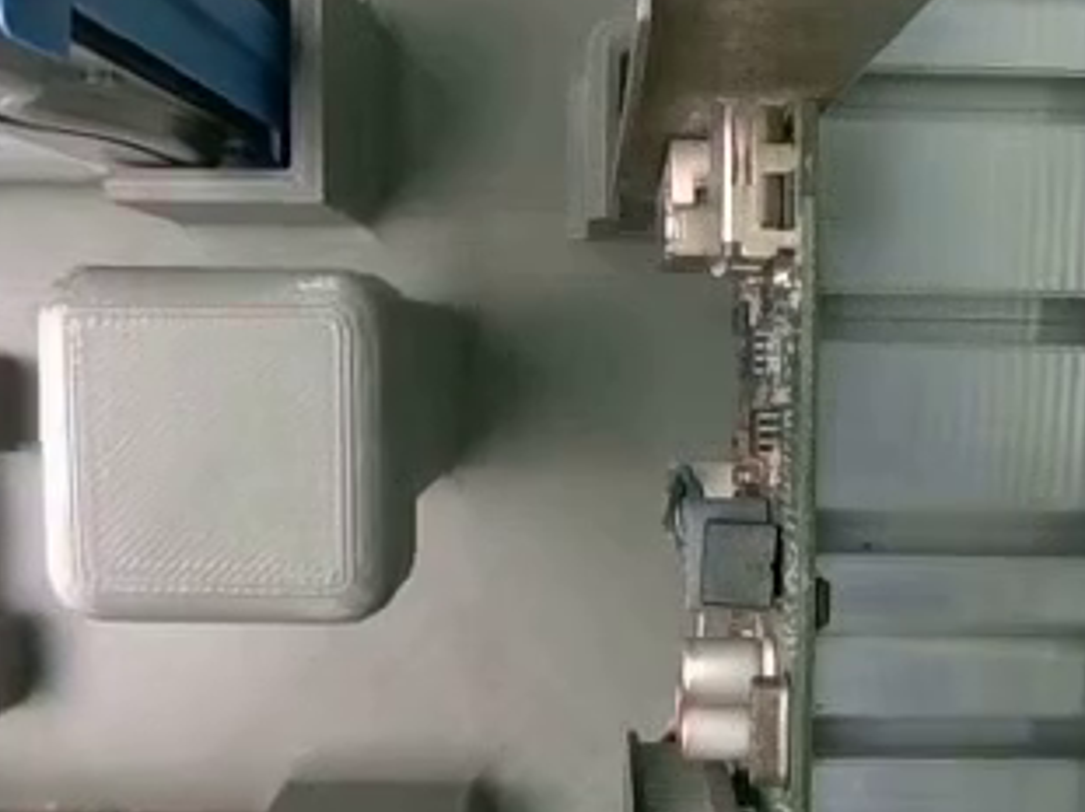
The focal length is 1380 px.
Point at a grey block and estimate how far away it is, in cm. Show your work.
Location: (295, 393)
Endpoints: (246, 271), (246, 621)
Span in the image = 621 - 271 = 350 px
Real span ~ 2.8 cm
Distance from the camera = focal length * real span / span in the image = 1380 * 2.8 / 350 = 11.0 cm
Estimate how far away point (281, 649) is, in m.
0.255
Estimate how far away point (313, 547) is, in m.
0.110
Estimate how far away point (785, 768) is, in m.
0.134
